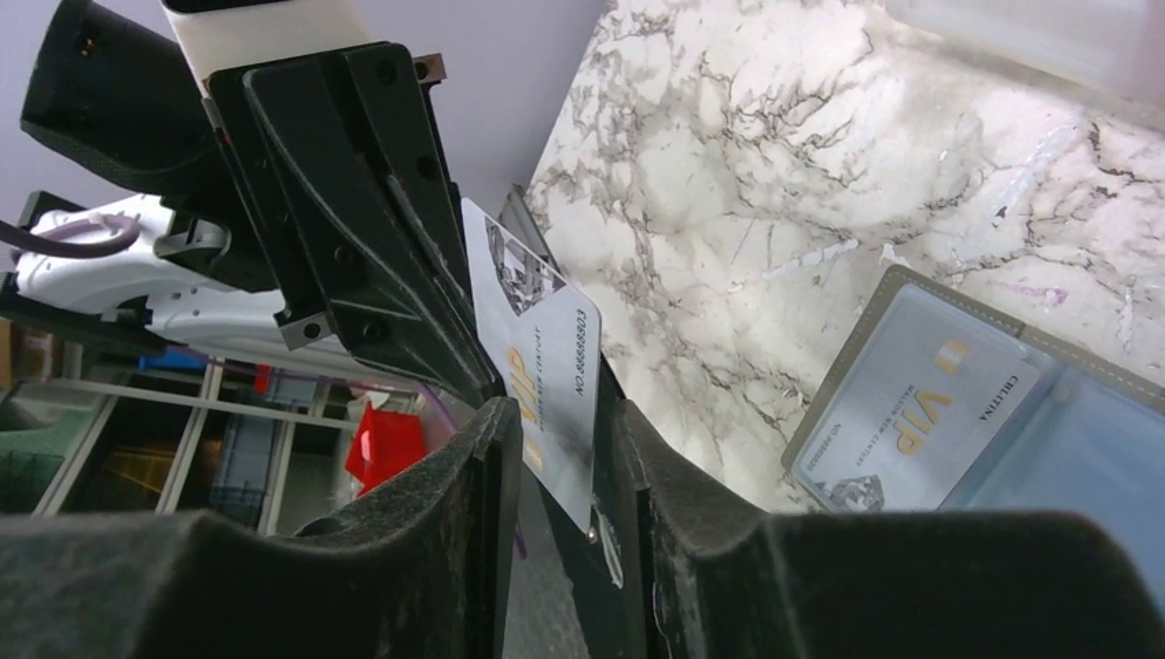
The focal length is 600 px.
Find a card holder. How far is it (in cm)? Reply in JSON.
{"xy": [973, 418], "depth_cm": 20.2}
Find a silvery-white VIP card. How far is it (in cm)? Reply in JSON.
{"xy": [540, 326], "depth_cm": 13.8}
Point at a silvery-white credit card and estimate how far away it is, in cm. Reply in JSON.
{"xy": [940, 378], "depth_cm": 21.4}
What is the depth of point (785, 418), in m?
0.289
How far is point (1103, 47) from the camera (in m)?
0.168
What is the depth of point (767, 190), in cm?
33.6
